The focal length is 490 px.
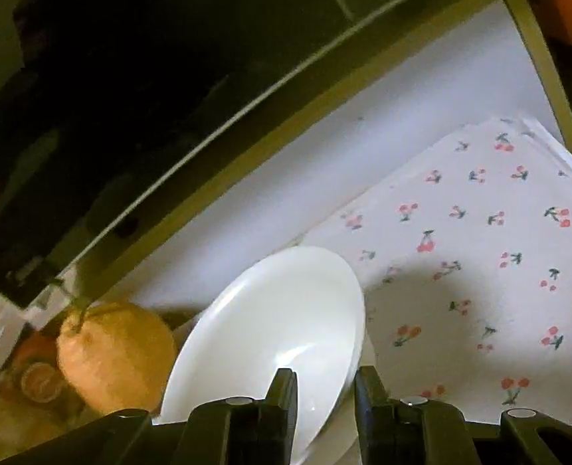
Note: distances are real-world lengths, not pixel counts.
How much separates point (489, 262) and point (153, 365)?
249mm

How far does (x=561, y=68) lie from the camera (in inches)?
21.38

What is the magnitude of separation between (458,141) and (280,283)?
0.21 m

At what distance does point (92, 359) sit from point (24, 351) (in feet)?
0.34

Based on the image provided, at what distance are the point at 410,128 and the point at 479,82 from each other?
68 mm

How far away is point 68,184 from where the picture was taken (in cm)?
31.1

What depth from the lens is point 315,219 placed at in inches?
15.89

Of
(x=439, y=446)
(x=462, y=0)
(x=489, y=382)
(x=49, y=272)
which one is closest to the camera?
(x=439, y=446)

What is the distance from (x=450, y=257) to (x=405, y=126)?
12.9cm

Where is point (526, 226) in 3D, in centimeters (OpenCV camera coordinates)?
(13.7, -0.5, 26.1)

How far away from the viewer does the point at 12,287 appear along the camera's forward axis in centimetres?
35.0

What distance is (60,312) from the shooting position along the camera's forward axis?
0.43m

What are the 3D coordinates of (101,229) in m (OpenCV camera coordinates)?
(-0.131, -0.003, 0.336)

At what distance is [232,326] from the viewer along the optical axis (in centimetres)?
21.2

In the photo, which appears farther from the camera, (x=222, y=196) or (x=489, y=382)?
(x=222, y=196)

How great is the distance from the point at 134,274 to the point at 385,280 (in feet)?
0.74

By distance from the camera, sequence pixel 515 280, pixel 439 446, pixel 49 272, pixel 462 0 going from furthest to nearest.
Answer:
pixel 49 272 > pixel 462 0 > pixel 515 280 > pixel 439 446

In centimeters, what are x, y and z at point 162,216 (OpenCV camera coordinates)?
(-10.0, -1.3, 39.4)

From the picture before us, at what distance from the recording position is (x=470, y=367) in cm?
23.3

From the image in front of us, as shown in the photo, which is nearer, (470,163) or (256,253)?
(470,163)

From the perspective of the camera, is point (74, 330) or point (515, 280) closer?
point (515, 280)

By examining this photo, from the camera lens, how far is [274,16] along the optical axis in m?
0.27

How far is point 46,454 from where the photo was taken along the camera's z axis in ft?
0.23
